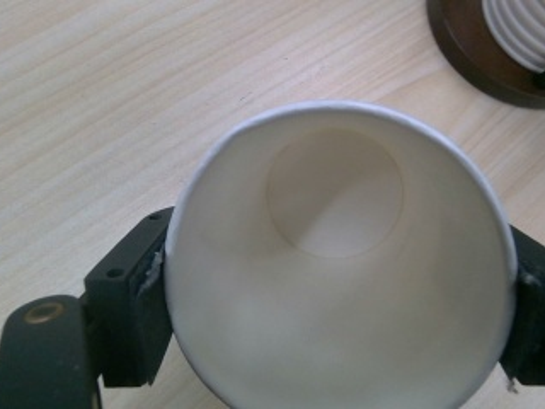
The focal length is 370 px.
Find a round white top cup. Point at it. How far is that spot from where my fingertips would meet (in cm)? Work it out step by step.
Where the fingertips would meet: pixel (312, 229), depth ≈ 11.4 cm
Round white top cup: pixel (343, 259), depth ≈ 13.1 cm
Forward = object depth − fingertip depth = 13.1 − 11.4 = 1.7 cm
Right of the fingertips ≈ 1.2 cm
Down from the fingertips ≈ 1.2 cm
Total distance = √(forward² + right² + down²) = √(1.7² + 1.2² + 1.2²) = 2.4 cm
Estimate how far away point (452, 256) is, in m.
0.088
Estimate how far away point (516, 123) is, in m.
0.181
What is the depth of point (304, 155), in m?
0.120
